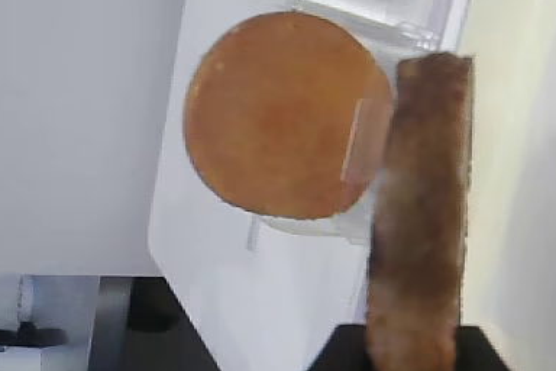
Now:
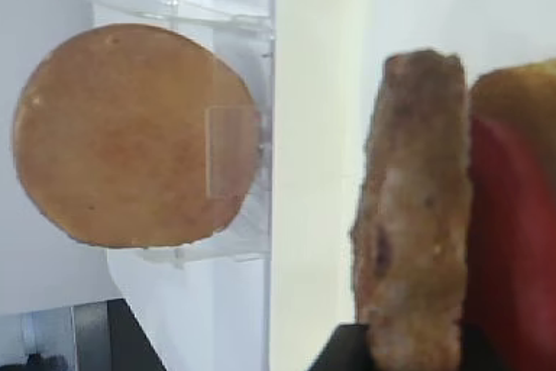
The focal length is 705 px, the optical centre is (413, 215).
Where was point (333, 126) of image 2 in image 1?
[492, 133]
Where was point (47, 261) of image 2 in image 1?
[88, 229]
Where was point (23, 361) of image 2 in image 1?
[15, 328]
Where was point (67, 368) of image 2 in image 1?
[66, 341]
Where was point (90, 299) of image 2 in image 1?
[122, 272]
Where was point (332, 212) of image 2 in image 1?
[474, 210]
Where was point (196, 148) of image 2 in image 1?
[340, 134]
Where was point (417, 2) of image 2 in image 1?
out of view
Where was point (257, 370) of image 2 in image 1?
hidden
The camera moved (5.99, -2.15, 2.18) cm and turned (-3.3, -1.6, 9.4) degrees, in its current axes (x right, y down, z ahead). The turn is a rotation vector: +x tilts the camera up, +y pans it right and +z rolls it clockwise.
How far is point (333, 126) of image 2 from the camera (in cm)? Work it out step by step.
Same point in image 1: (492, 133)
Lens distortion: small
With the camera's turn undone = (492, 133) rotated by (3.3, 1.6, -9.4) degrees = (495, 78)
Parallax in x = 495 − 333 = 162 px
Pixels from centre = 495 − 413 = 82 px
Depth = (focal length × move right − pixels from centre × move ahead) / parallax = (705 × 5.99 − 82 × 2.18) / 162 = (4222.95 − 178.76) / 162 = 4044.19 / 162 = 25.0 cm
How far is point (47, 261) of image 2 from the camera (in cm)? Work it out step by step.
Same point in image 1: (88, 229)
Lens distortion: small
With the camera's turn undone = (88, 229) rotated by (3.3, 1.6, -9.4) degrees = (115, 239)
Parallax in x = 115 − 47 = 68 px
Pixels from centre = 115 − 413 = -298 px
Depth = (focal length × move right − pixels from centre × move ahead) / parallax = (705 × 5.99 − (-298) × 2.18) / 68 = (4222.95 − (-649.64)) / 68 = 4872.59 / 68 = 71.7 cm
